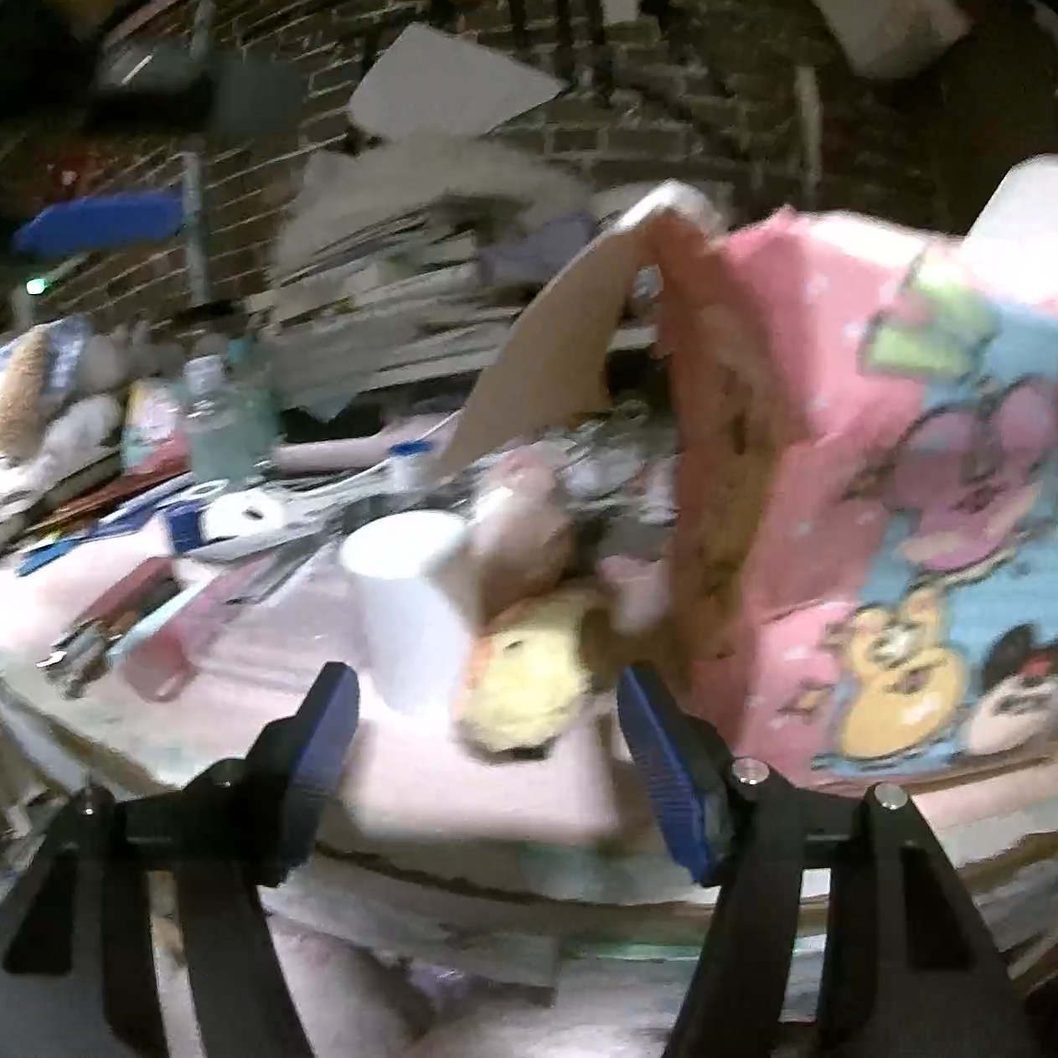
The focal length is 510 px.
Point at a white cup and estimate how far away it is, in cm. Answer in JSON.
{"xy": [412, 564], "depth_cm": 13.6}
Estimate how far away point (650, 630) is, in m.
0.18
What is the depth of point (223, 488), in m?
0.30
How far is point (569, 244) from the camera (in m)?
0.37
